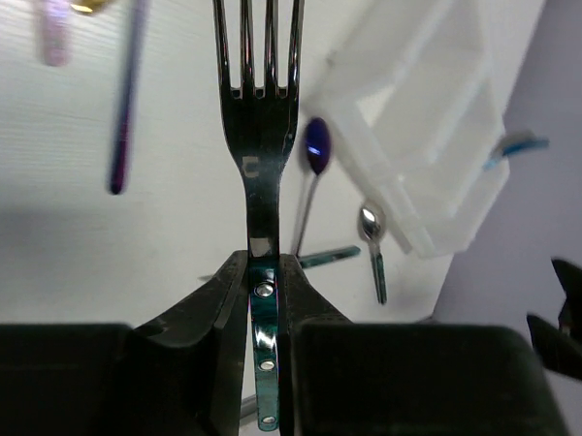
Measured from the camera, the closer of the fork at pixel column 259, row 128 and the white three-compartment tray at pixel column 432, row 128 is the fork.
Of the surface at column 532, row 45 and the surface at column 242, row 310, the shallower in depth is the surface at column 242, row 310.
The range from the camera to the surface at column 429, row 236 is 0.550 meters.
The 3D distance between the surface at column 242, row 310 and the white three-compartment tray at pixel column 432, row 128 comes to 0.344 meters.
